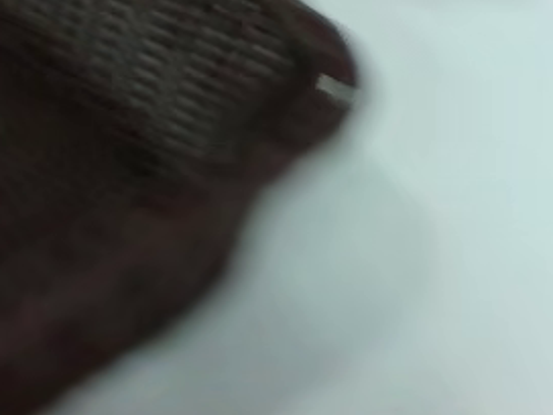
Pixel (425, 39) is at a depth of 496 mm.
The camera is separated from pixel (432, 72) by 484 mm.
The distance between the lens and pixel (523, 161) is 456 mm.
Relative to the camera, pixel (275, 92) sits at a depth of 391 mm.
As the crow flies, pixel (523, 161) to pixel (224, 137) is 117 mm.
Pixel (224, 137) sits 416 mm from the camera.
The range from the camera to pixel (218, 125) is 418 mm.
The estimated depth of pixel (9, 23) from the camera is 476 mm.
